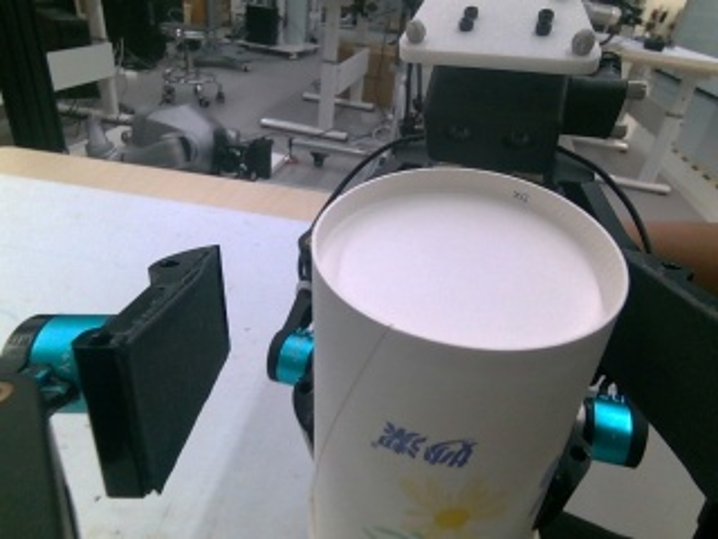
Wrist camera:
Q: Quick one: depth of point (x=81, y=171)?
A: about 0.56 m
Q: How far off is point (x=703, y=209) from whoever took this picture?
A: about 2.46 m
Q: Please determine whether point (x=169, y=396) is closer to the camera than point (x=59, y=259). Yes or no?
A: yes
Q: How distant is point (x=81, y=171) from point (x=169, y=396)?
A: about 0.57 m
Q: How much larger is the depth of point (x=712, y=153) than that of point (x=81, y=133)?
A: about 1.18 m
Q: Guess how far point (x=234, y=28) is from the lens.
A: about 4.68 m
